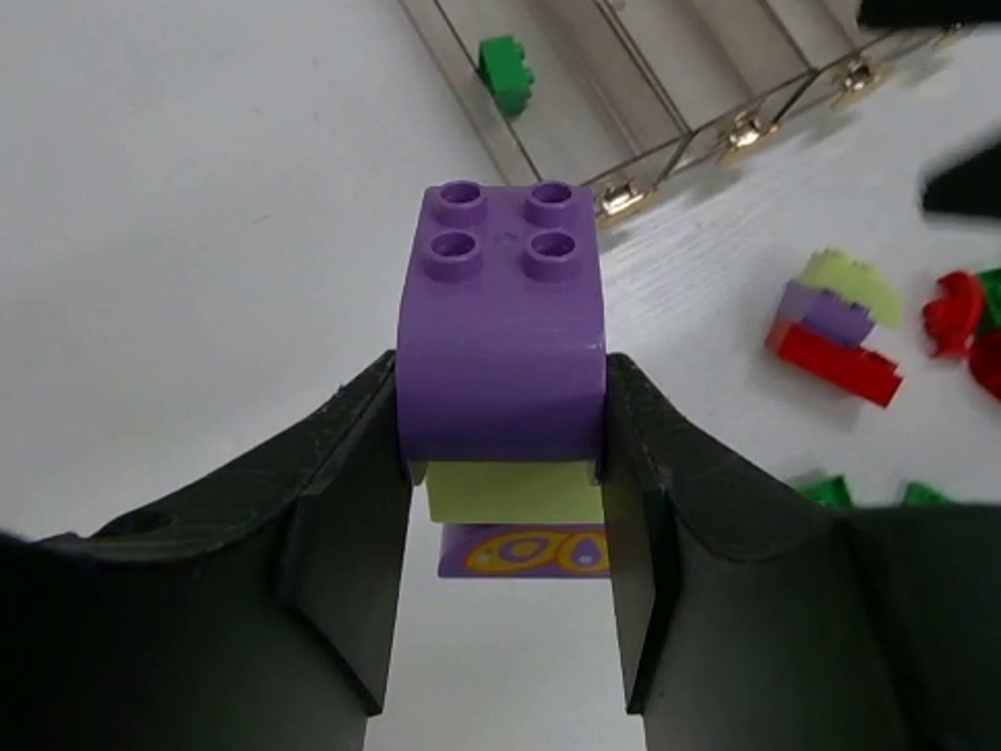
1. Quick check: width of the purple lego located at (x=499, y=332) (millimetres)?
31mm.
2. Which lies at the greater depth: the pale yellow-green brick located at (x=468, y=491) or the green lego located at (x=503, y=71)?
The green lego.
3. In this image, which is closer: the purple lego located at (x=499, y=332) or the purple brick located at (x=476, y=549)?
The purple lego.
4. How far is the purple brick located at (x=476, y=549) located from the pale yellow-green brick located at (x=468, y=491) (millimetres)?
22mm.
